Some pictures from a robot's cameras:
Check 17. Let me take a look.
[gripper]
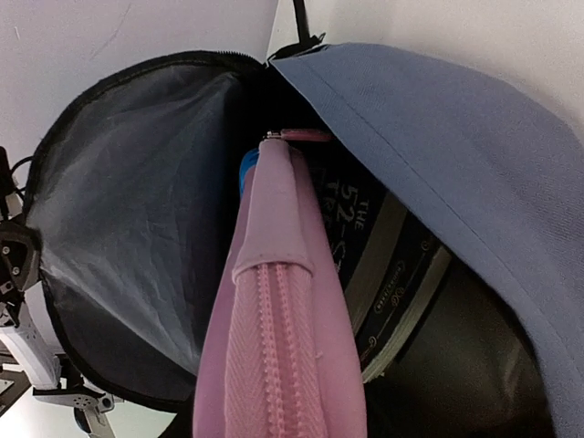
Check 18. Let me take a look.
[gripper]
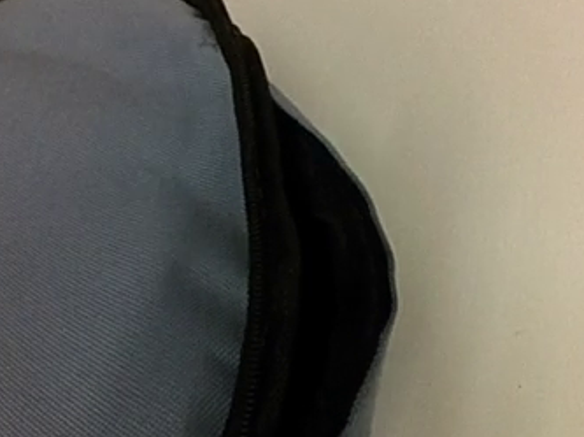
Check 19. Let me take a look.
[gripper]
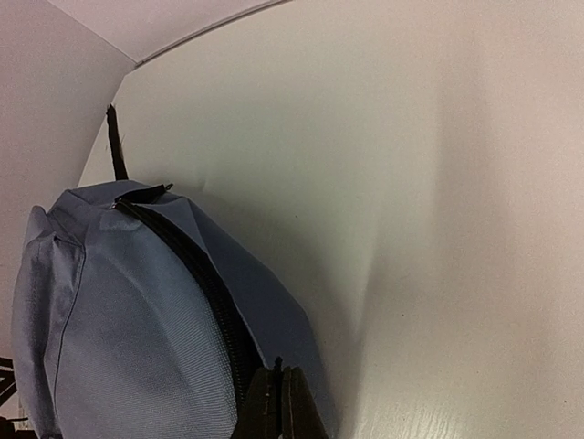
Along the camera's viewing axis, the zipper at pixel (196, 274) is 14.8 cm out.
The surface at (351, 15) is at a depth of 28.6 cm.
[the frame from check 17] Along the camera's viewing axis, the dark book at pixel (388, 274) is 18.9 cm out.
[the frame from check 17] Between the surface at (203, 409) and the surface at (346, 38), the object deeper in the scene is the surface at (346, 38).
